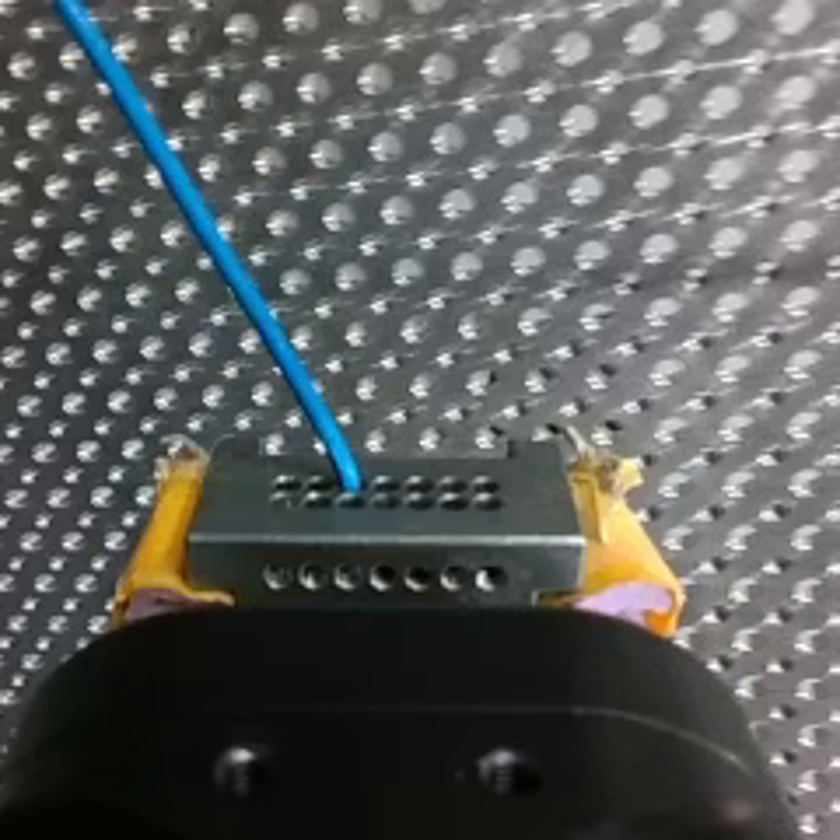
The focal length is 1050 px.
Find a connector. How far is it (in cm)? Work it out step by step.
Position in the image: (379, 547)
Endpoints: (190, 529), (578, 524)
Span in the image = sqrt((578 - 190)^2 + (529 - 524)^2) = 388 px
Physical span ≈ 4.5 cm
Distance = focal length * physical span / span in the image = 1050 * 4.5 / 388 = 12.2 cm
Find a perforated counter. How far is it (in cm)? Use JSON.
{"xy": [782, 264], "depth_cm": 30.9}
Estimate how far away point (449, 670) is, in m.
0.08
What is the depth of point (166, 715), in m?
0.08
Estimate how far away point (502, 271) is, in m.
0.33
